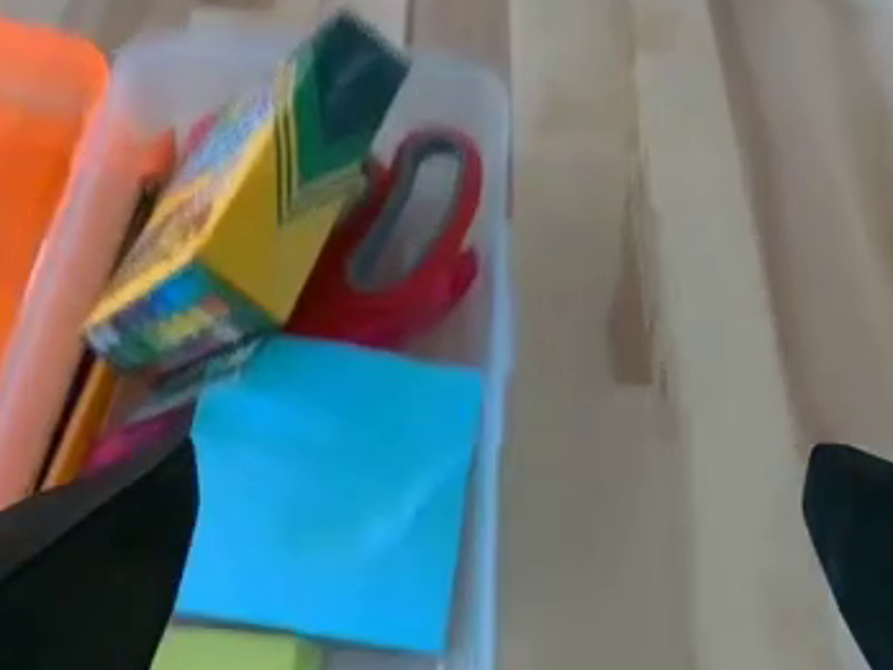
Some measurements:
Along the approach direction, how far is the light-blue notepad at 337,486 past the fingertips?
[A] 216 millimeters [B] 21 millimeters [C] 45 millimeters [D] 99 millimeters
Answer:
D
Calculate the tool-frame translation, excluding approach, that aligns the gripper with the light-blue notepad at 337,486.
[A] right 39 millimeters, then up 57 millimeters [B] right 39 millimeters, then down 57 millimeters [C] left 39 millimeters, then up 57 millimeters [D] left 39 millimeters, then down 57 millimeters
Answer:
D
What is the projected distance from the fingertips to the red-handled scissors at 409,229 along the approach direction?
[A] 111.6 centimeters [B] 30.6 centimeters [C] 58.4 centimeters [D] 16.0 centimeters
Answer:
D
